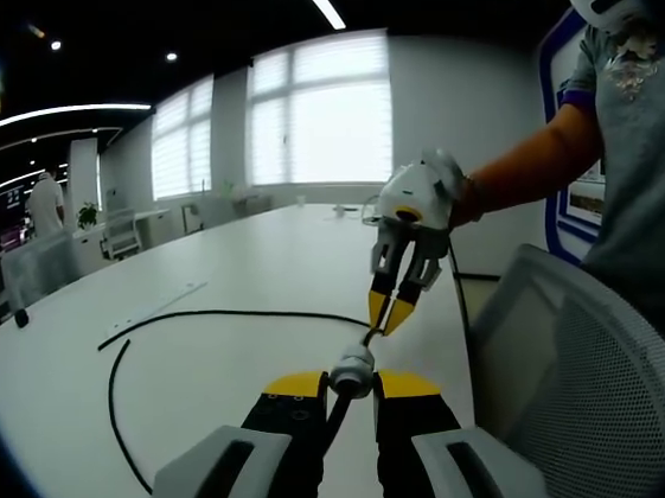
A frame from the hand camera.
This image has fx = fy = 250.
* **camera-to-gland at pixel <353, 370> distance (millimetres):** 102
* **the spot at pixel <484, 410> depth (from camera) (millimetres):** 205
* **closest between the spot at pixel <286, 89> and the spot at pixel <376, 247>:** spot at pixel <376, 247>
* **additional distance the spot at pixel <504, 244> beyond the spot at pixel <397, 333> (millimetres):** 1709
* **the spot at pixel <294, 159> distance to camera (millimetres):** 2764
* **viewer distance to the spot at pixel <517, 282> (millimetres):** 274
